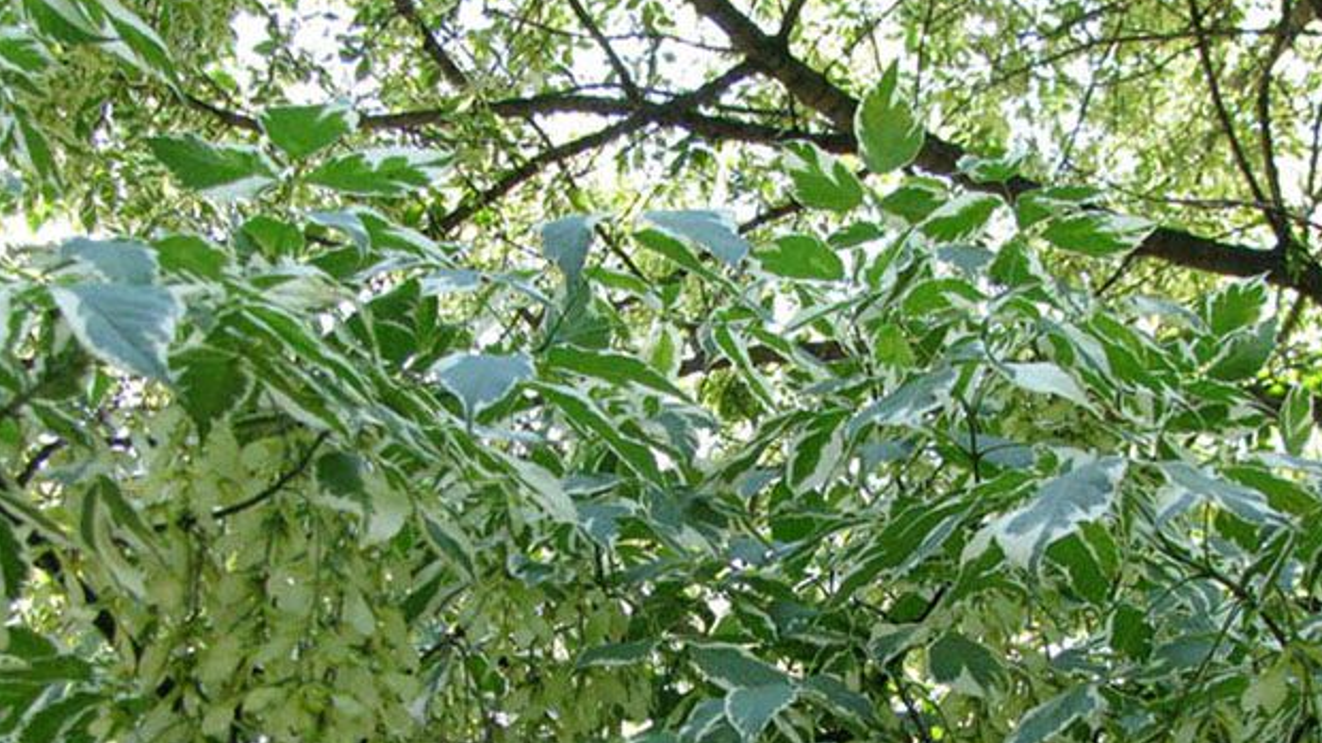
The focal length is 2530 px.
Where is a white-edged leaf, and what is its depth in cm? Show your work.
Pixel: (1054, 509)
Edges: (976, 543), (1122, 465)
Size in pixels = √((1122 − 976)² + (543 − 465)²) = 166 px
True size ≈ 7.4 cm
Depth = focal length × true size / size in pixels = 2530 × 7.4 / 166 = 112.8 cm
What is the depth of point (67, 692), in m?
1.27
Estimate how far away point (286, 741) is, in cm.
114.2
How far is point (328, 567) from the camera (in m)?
1.17
